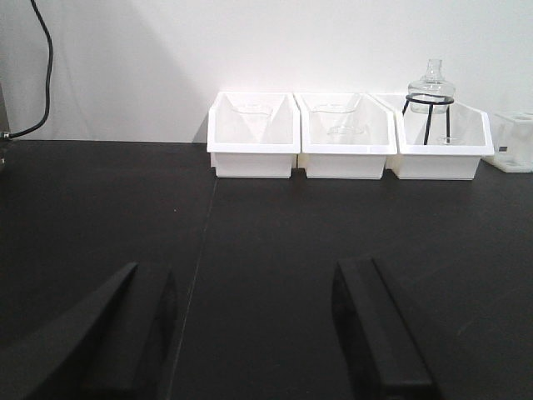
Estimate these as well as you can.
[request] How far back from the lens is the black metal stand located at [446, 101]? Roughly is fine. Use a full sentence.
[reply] The distance from the camera to the black metal stand located at [446, 101] comes out to 70 cm.
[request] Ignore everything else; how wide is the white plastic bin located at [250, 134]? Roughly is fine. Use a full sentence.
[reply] From the image, the width of the white plastic bin located at [250, 134] is estimated at 15 cm.
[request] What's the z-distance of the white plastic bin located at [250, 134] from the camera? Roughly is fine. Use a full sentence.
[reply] The distance between the lens and the white plastic bin located at [250, 134] is 82 cm.
